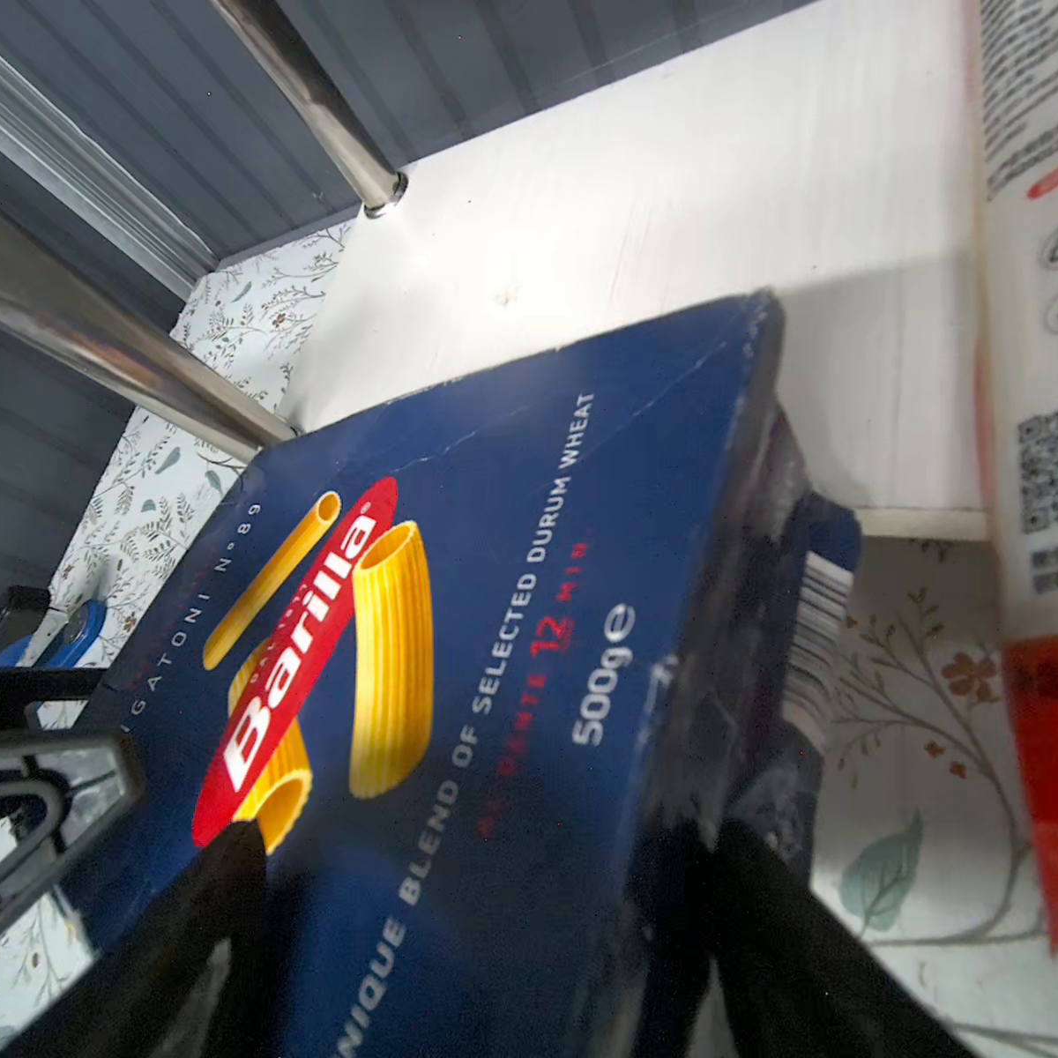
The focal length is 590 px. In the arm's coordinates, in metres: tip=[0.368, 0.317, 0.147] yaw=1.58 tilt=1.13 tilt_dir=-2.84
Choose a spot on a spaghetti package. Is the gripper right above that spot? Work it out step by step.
Spaghetti package: at (454, 663)
Where the gripper would land: (479, 855)
Gap right in the image ~ 0.003 m
Gap up in the image ~ 0.025 m
Image right, in the arm's axes = (cos(yaw), sin(yaw)) = (cos(1.58), sin(1.58)) = (-0.009, 1.000)
Image up, in the arm's axes = (-sin(yaw), cos(yaw)) = (-1.000, -0.009)
Move = gap right * image right + gap up * image up = 0.003 * (-0.009, 1.000) + 0.025 * (-1.000, -0.009) = (-0.025, 0.003) m
New position = tip + move = (0.368, 0.317) + (-0.025, 0.003) = (0.343, 0.320) m
Length of the move = sqrt((-0.025)**2 + 0.003**2) = 0.025 m
Lined up (within 0.02 m)? 0.025 >= 0.02, so no
